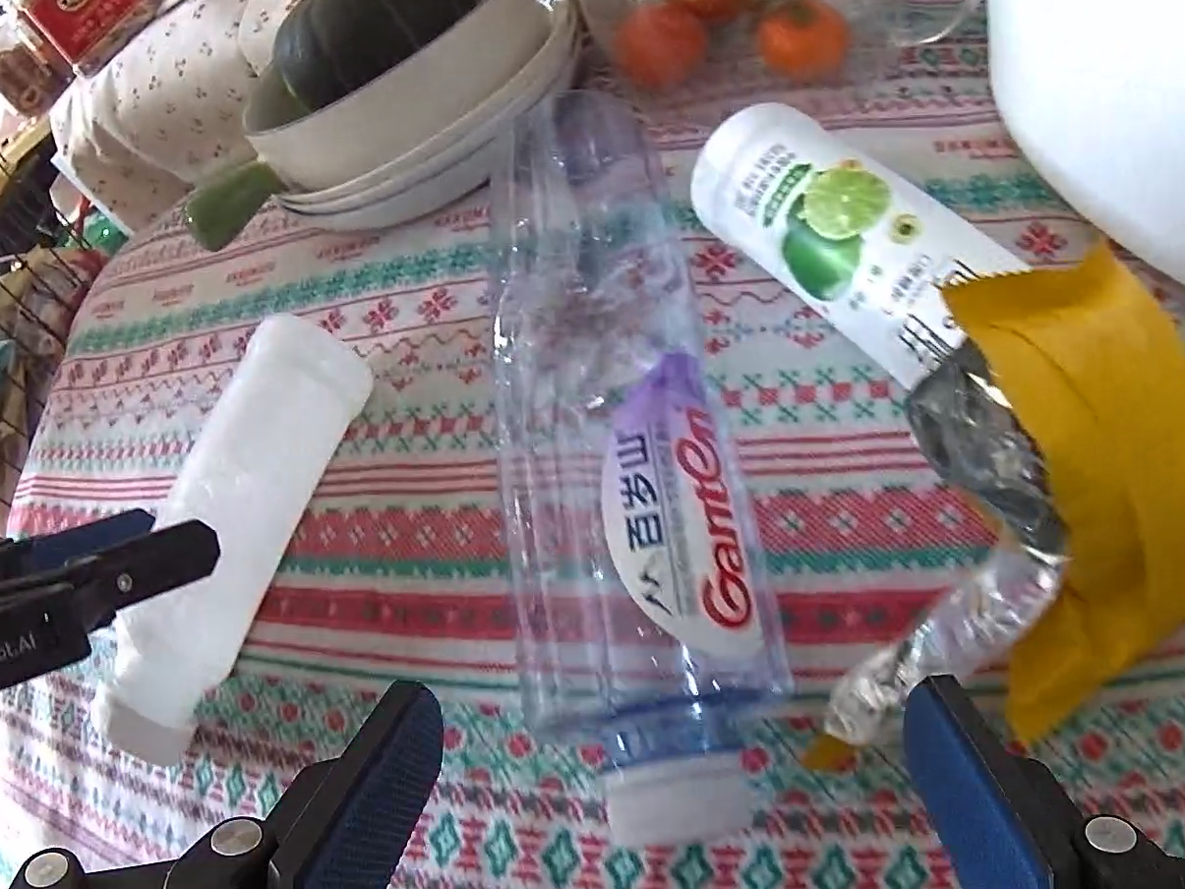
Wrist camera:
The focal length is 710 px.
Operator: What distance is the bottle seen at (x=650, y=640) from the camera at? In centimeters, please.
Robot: 12.9 cm
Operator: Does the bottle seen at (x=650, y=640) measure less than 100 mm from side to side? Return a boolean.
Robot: true
